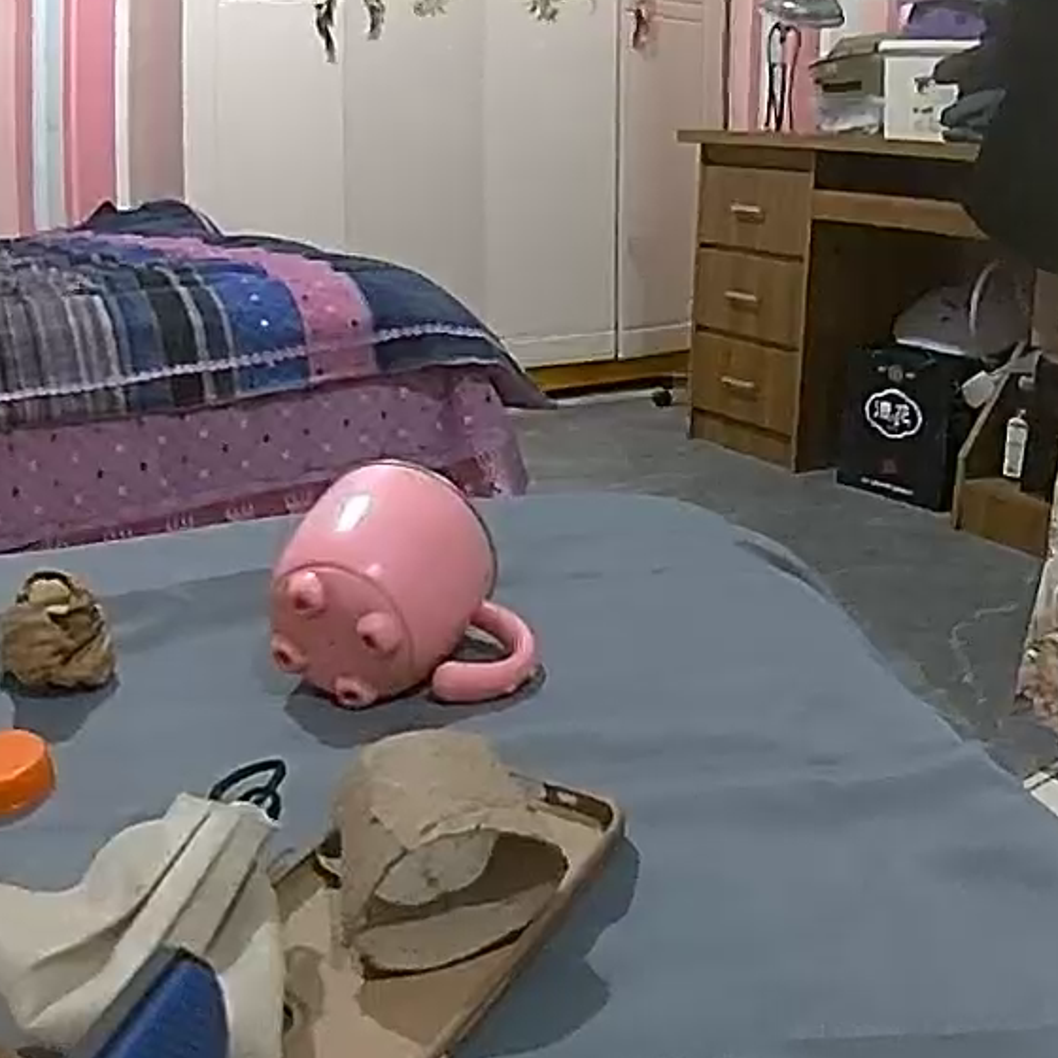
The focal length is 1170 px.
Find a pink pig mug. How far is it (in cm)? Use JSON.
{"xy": [384, 573], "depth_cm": 40.4}
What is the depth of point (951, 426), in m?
2.282
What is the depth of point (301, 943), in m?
0.289
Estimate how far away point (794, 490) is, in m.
2.437
